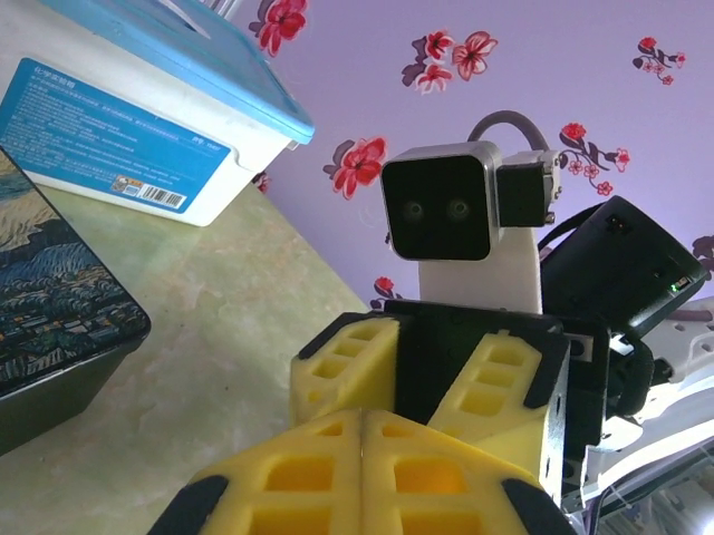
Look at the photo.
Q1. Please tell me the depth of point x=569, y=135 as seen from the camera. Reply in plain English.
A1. I'd estimate 63.0 centimetres.

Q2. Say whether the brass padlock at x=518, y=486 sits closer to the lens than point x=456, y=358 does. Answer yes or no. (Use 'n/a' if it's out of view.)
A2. n/a

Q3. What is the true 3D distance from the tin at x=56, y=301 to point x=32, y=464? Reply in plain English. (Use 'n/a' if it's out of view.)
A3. 10.0 centimetres

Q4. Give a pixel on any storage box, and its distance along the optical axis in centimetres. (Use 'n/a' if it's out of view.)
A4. x=240, y=167, 47.7 centimetres

